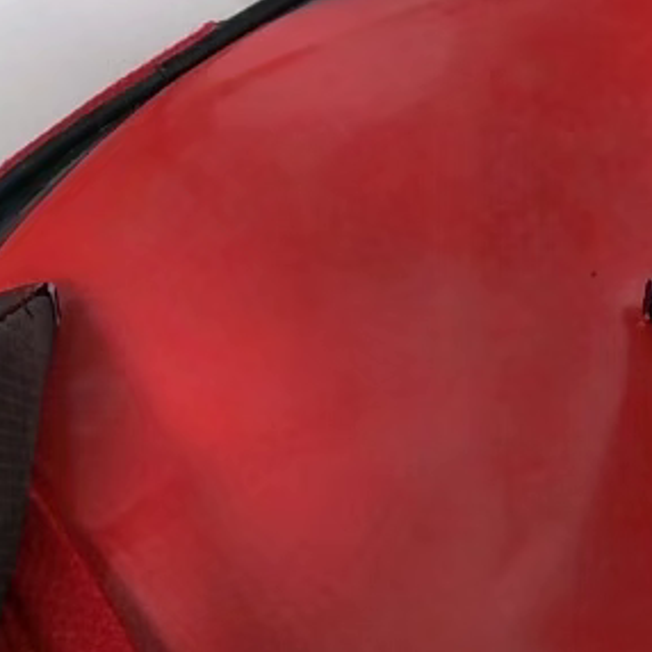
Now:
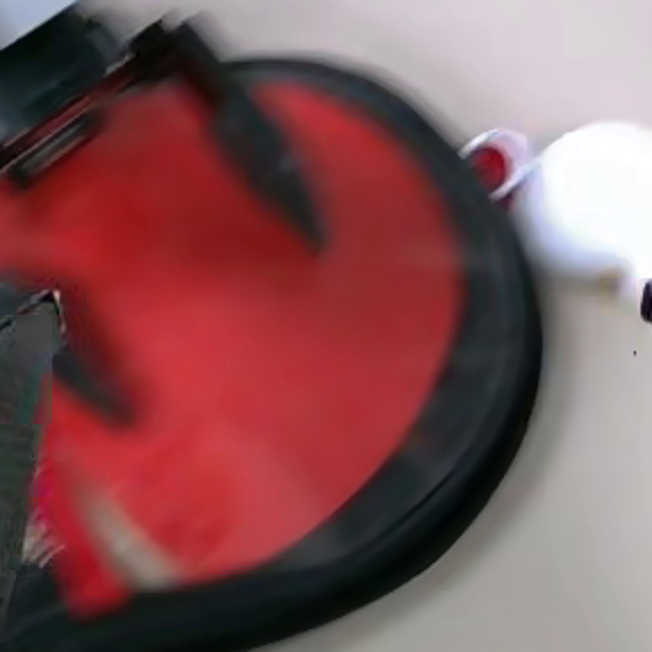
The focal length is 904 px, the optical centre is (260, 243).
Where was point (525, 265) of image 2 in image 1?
out of view
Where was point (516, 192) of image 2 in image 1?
out of view
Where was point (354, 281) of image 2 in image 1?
out of view
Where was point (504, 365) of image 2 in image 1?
out of view
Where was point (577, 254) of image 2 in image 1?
out of view
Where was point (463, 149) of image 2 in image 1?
out of view
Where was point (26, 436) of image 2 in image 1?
on the gripper
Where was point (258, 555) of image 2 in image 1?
out of view
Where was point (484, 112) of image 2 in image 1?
out of view
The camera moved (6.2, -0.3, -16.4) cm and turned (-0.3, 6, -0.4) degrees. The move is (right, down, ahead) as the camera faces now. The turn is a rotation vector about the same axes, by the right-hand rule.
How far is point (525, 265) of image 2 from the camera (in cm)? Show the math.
In image 1: out of view, so can't triangulate
Depth by eye ≈ 27.5 cm
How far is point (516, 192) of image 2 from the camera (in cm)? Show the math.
In image 1: out of view, so can't triangulate
Depth by eye ≈ 29.8 cm
